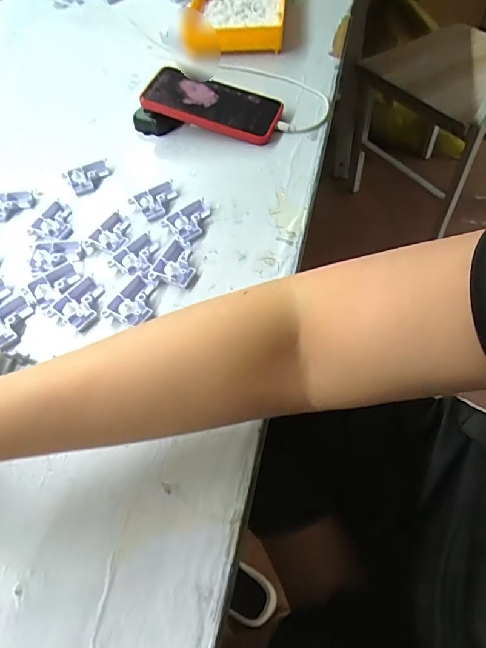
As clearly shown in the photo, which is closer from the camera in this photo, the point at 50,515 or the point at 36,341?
the point at 50,515

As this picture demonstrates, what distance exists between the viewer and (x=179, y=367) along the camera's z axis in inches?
9.54

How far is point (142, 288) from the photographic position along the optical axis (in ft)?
1.297

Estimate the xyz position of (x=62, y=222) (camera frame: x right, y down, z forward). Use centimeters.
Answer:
(-18.4, -10.3, 44.4)

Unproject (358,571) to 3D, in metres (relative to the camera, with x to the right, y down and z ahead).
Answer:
(0.115, 0.245, 0.451)

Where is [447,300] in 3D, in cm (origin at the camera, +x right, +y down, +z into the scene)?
(9.3, -1.1, 19.9)

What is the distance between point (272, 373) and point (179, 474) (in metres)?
0.112

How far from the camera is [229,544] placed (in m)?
0.279

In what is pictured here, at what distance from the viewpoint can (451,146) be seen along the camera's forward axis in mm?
1378

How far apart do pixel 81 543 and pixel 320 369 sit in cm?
18.9

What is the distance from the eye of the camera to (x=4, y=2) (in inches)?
32.39

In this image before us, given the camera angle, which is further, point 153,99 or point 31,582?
point 153,99

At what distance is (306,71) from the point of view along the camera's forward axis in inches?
22.52

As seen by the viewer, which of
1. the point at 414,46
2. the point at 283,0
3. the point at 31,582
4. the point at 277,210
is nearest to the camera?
the point at 31,582

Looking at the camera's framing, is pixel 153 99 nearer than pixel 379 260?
No

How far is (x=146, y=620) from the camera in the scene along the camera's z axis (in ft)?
0.853

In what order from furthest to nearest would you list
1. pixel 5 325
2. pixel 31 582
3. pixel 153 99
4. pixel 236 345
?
pixel 153 99 → pixel 5 325 → pixel 31 582 → pixel 236 345

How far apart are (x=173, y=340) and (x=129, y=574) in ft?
0.486

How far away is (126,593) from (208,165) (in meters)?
0.403

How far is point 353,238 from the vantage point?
1.556 meters

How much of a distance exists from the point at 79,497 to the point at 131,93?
1.694ft

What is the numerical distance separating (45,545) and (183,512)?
9.0 cm

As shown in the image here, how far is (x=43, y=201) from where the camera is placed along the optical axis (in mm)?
479
